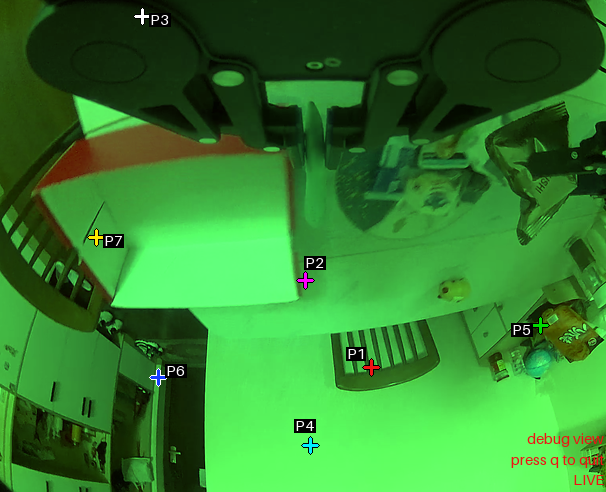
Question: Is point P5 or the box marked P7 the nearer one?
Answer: the box marked P7

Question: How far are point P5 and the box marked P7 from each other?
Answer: 1.155 m

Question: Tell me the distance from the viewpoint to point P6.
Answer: 2.636 m

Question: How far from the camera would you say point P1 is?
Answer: 1.219 m

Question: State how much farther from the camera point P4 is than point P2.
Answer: 0.498 m

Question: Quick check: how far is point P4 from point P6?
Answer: 2.304 m

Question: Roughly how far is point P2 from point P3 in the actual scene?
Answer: 0.509 m

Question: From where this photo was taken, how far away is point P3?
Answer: 0.034 m

